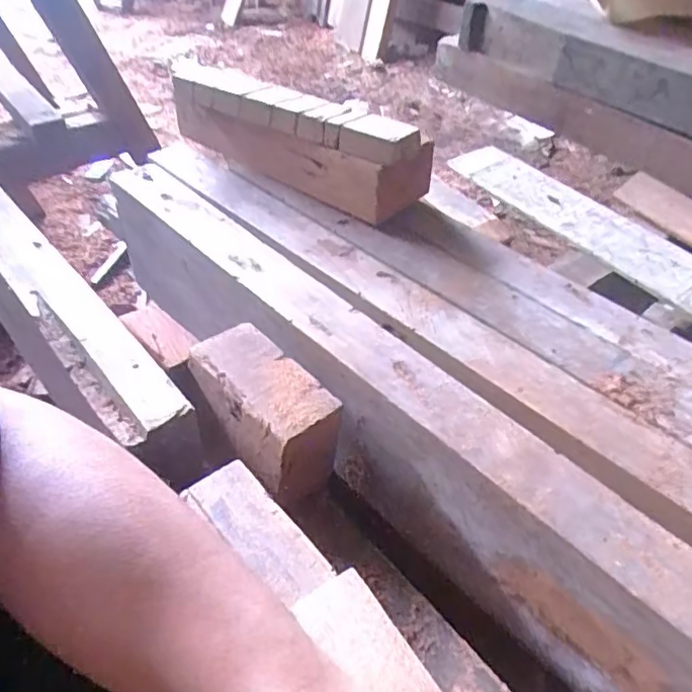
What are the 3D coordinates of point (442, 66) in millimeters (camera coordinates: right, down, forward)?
(204, -591, 1280)

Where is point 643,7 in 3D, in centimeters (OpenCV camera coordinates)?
(52.7, -59.9, 107.2)

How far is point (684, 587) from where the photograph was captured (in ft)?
1.083

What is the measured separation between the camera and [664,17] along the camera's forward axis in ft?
3.546

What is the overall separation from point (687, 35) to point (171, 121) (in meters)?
1.316

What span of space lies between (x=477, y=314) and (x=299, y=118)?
251mm

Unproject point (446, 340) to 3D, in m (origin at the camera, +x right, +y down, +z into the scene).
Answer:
(0.078, -0.004, 0.467)

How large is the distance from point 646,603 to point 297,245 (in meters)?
0.385

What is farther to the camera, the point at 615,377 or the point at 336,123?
the point at 336,123

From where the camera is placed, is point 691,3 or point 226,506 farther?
point 691,3

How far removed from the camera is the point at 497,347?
1.523ft

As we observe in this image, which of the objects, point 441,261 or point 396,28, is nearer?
point 441,261

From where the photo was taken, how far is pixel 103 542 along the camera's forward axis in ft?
0.754

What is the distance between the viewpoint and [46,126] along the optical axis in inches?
42.49

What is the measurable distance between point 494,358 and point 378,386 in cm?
9.4

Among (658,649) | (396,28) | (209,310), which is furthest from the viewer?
(396,28)

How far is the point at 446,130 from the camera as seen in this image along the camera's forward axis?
1773 millimetres

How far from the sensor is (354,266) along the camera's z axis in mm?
534

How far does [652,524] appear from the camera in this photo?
36.1 centimetres

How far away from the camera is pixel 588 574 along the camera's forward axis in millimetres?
350

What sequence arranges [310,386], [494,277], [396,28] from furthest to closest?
1. [396,28]
2. [494,277]
3. [310,386]

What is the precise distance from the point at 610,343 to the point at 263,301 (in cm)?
27.9

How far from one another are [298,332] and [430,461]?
5.70 inches
